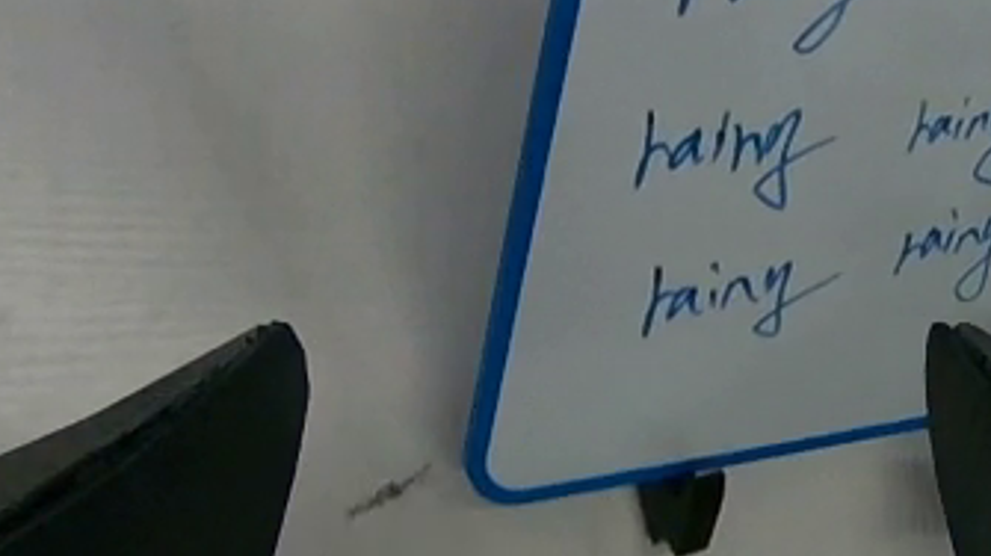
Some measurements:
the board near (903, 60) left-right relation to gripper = right
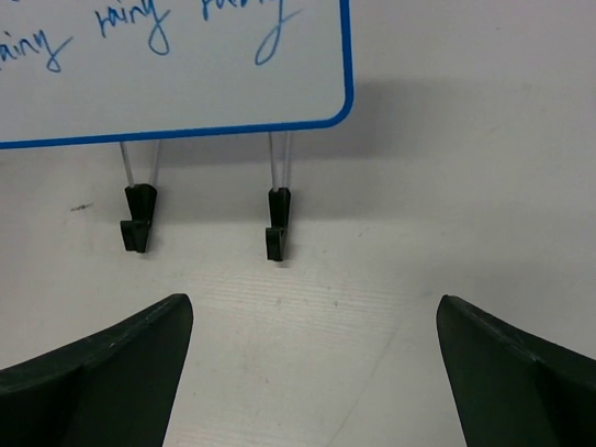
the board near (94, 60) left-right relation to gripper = left
